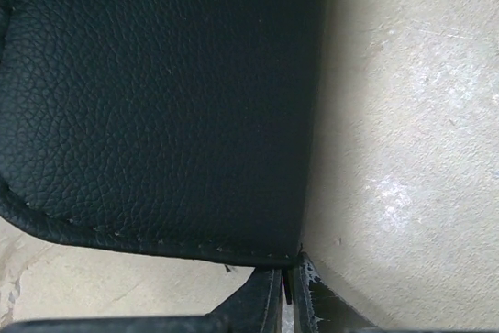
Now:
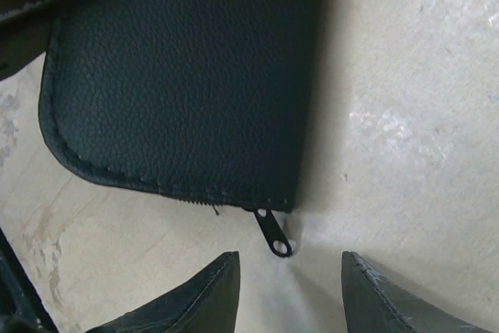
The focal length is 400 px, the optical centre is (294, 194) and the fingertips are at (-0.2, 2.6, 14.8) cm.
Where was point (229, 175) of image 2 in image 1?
[228, 227]
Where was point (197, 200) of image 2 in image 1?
[187, 257]
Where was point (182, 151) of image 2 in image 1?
[171, 197]
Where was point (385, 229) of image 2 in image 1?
[378, 301]
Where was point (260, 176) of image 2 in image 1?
[262, 227]
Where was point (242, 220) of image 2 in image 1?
[225, 275]
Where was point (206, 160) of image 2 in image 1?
[201, 208]
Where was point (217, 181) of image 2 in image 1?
[213, 234]
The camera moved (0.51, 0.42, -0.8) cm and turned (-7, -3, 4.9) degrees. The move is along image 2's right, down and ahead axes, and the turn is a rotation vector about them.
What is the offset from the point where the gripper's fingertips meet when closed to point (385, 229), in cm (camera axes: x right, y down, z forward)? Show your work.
Match in image 1: (378, 301)
Lens distortion: small
Without the rotation = (378, 301) rotated by (7, 3, -4.9) degrees = (405, 243)
Disparity in x = 405 - 385 = 20 px
Pixels from centre = 405 - 294 = 111 px
Depth = (focal length × move right - pixels from centre × move ahead) / disparity = (400 × 0.51 - 111 × (-0.8)) / 20 = (204 - (-88.8)) / 20 = 292.8 / 20 = 14.6 cm
Right of the camera = (x - centre x) × depth / focal length = (385 - 294) × 14.6 / 400 = 3.3 cm
Down from the camera = (y - centre y) × depth / focal length = (229 - 194) × 14.6 / 400 = 1.3 cm
Offset = (right, down, depth) - fingertips = (3.3, 1.3, 14.6) - (-0.2, 2.6, 14.8) = (3.5, -1.3, -0.2) cm
Would the fingertips close on that exact spot? maybe
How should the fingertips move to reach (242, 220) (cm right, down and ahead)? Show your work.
Match in image 1: (225, 275)
Lens distortion: small, but the parallax is too slight for a reliable depth
Depth ≈ 18.1 cm
Right of the camera = (x - centre x) × depth / focal length = (242 - 294) × 18.1 / 400 = -2.4 cm
Down from the camera = (y - centre y) × depth / focal length = (220 - 194) × 18.1 / 400 = 1.2 cm
Offset = (right, down, depth) - fingertips = (-2.4, 1.2, 18.1) - (-0.2, 2.6, 14.8) = (-2.2, -1.4, 3.3) cm
Would the fingertips close on that exact spot? no
